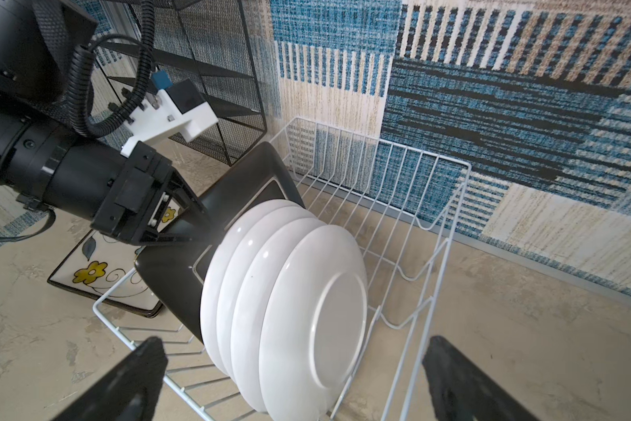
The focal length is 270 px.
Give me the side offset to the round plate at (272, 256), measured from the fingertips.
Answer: Left by 19 mm.
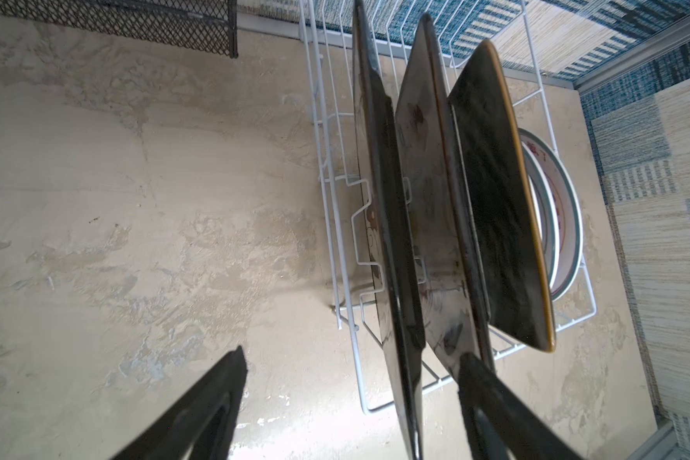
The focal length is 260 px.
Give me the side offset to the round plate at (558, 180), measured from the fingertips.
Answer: Right by 187 mm.
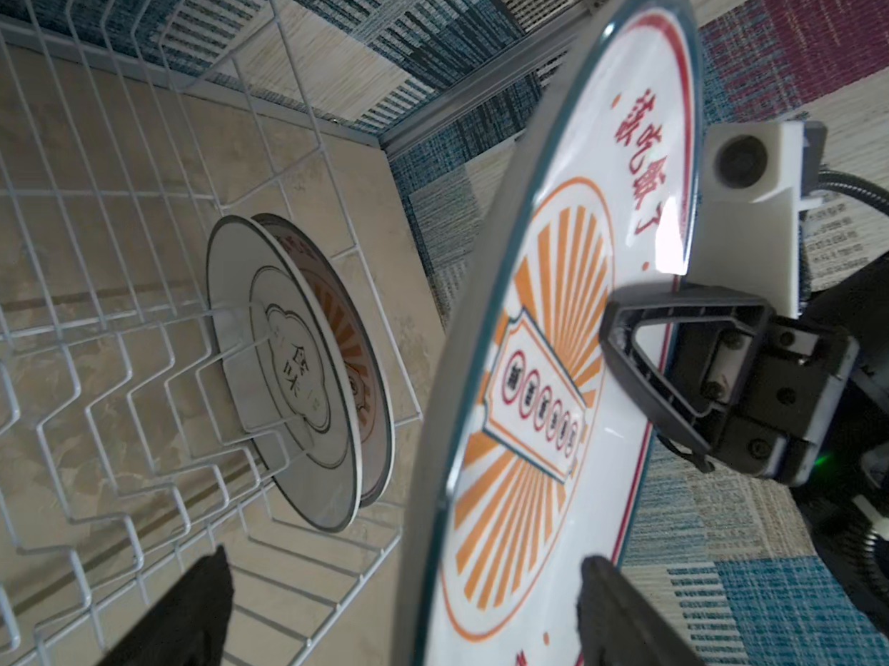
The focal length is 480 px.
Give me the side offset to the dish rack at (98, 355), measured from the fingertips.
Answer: Left by 199 mm.
